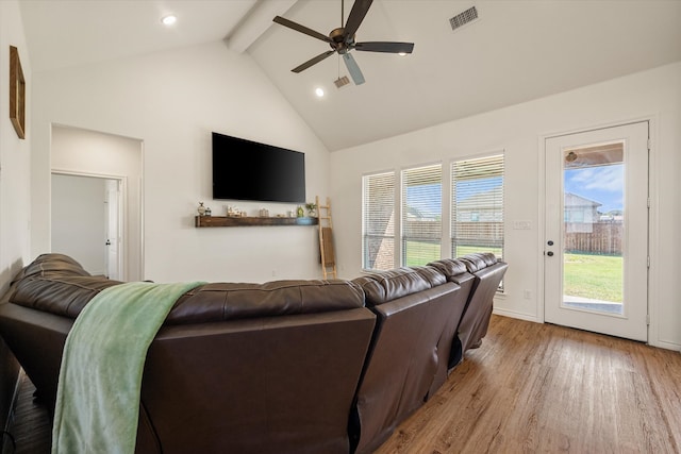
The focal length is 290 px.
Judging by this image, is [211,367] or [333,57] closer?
[211,367]

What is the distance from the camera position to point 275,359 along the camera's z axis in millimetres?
1085

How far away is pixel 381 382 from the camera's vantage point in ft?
4.75

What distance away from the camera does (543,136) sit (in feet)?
11.7

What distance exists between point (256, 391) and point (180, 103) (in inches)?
175

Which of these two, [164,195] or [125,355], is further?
[164,195]

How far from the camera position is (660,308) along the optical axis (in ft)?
9.45

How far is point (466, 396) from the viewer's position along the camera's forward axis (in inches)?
80.6

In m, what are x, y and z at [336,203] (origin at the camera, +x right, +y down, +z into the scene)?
(-0.08, -0.51, 6.23)

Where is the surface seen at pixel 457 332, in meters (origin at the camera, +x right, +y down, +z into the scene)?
(0.88, 0.80, 2.16)

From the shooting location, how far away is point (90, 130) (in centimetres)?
347

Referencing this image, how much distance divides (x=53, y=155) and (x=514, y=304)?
21.4 feet

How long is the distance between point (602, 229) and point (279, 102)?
5226 mm

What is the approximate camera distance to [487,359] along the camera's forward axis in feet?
8.55

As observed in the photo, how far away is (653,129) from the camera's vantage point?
114 inches

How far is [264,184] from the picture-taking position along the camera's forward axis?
5102 millimetres

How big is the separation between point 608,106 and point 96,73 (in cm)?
596

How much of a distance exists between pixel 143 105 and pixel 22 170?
1.83 meters

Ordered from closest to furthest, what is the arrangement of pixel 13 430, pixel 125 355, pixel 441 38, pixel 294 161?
pixel 125 355
pixel 13 430
pixel 441 38
pixel 294 161

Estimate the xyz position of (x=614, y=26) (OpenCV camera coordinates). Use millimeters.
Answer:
(2633, -1933, 2740)

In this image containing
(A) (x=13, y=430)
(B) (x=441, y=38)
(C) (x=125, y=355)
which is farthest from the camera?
(B) (x=441, y=38)

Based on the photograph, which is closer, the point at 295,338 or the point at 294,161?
the point at 295,338

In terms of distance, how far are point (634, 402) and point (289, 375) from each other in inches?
97.4
